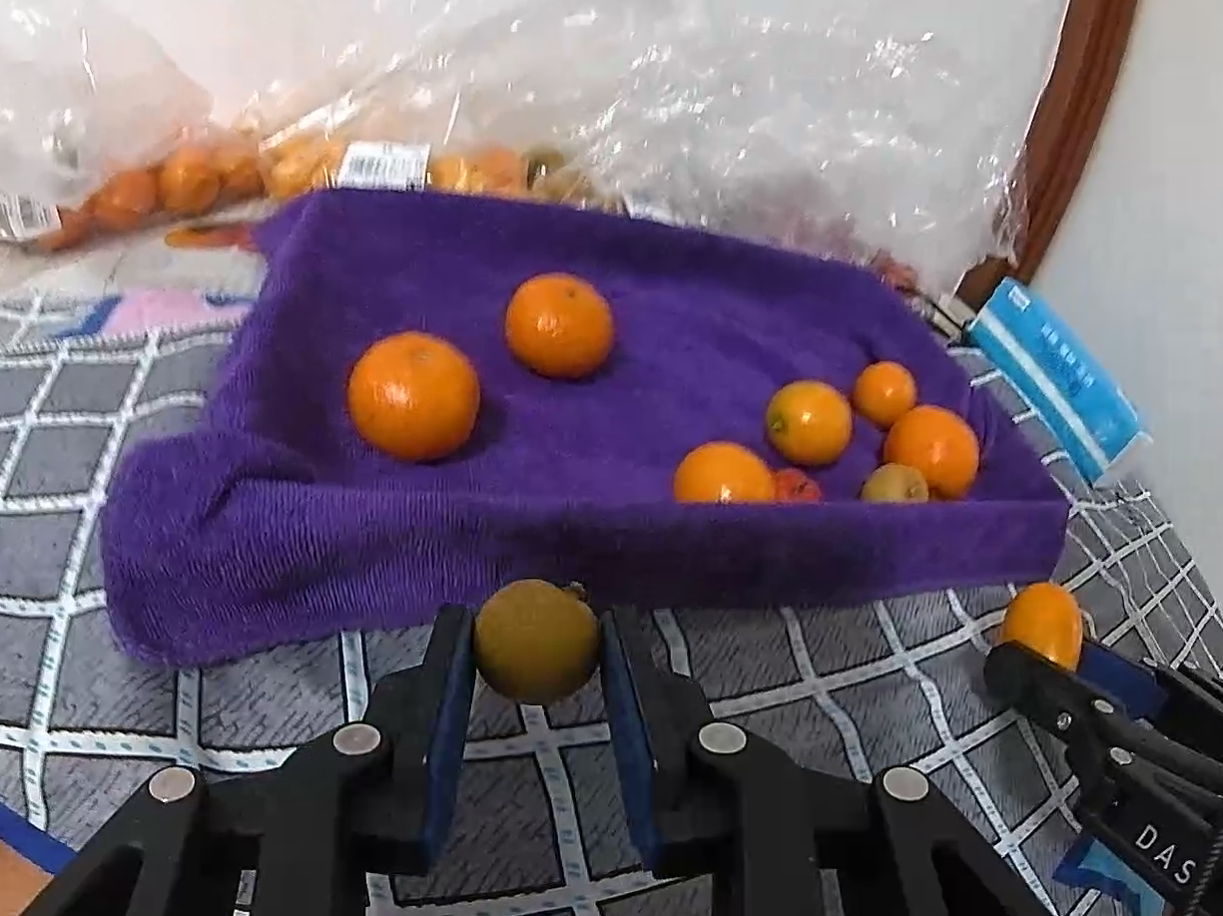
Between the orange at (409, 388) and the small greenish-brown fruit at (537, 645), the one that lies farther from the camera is the orange.
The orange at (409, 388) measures 3.9 cm across.
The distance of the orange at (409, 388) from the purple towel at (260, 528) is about 6.6 cm.
